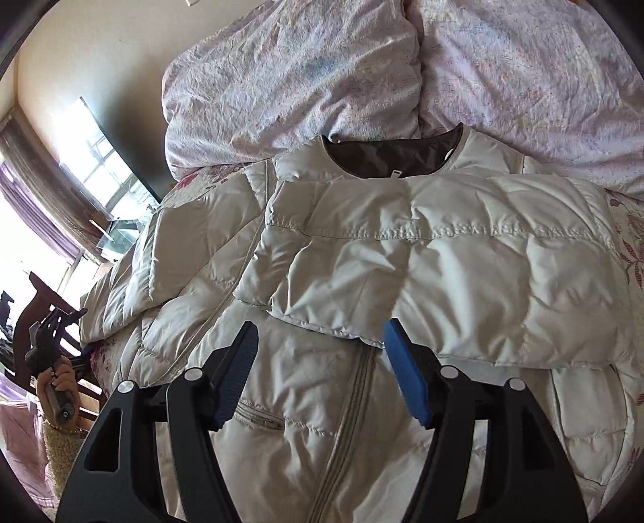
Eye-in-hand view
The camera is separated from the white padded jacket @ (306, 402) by 14 cm.
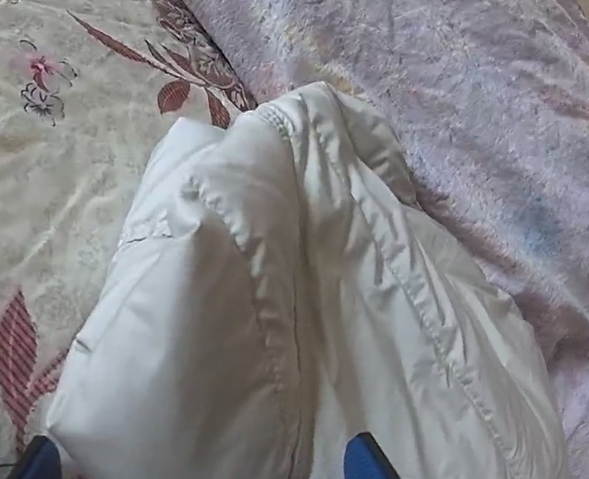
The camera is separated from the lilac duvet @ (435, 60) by 32 cm.
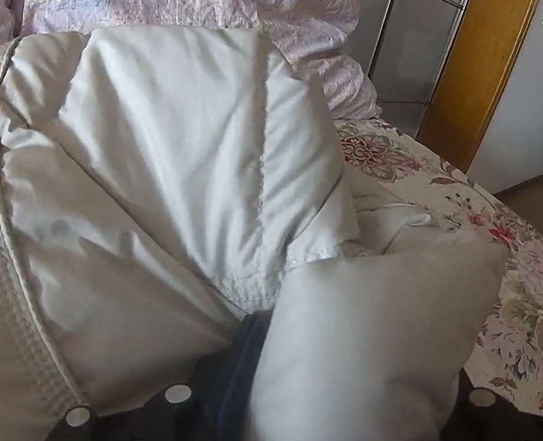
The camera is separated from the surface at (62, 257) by 10 cm.
